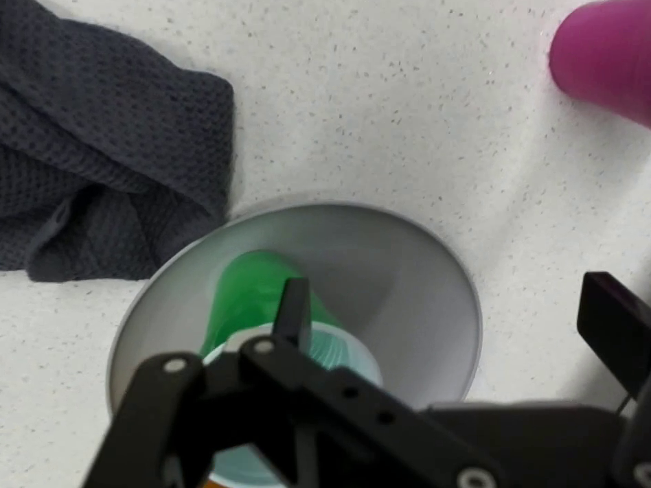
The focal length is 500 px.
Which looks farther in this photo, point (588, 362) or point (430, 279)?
point (588, 362)

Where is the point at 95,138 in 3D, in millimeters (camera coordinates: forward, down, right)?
(218, -45, -98)

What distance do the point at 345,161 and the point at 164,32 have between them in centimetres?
12.3

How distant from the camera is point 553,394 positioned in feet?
1.48

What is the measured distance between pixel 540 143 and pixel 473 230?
0.07 meters

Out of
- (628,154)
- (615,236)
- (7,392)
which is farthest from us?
(615,236)

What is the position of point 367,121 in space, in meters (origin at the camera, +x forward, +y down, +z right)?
(0.305, -0.075, 0.026)

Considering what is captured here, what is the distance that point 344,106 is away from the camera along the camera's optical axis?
11.74 inches

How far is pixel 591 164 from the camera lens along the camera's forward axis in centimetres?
35.6

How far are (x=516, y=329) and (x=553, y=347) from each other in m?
0.05

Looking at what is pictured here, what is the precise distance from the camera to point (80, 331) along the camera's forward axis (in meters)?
0.32

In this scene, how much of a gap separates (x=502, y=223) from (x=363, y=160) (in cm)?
12.0

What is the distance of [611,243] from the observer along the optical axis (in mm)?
392

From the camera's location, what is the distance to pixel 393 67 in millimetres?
295

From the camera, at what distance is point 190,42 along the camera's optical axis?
0.874 feet

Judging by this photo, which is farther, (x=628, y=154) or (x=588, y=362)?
(x=588, y=362)

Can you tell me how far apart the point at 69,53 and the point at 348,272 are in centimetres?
20.2

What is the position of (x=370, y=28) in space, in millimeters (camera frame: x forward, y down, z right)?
(283, -123, 26)

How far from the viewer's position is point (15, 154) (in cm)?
21.8

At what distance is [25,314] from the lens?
0.31m

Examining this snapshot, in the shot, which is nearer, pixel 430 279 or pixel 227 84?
pixel 227 84

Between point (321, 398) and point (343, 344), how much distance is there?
5.32 inches

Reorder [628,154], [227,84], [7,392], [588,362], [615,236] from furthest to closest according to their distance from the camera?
1. [588,362]
2. [615,236]
3. [628,154]
4. [7,392]
5. [227,84]
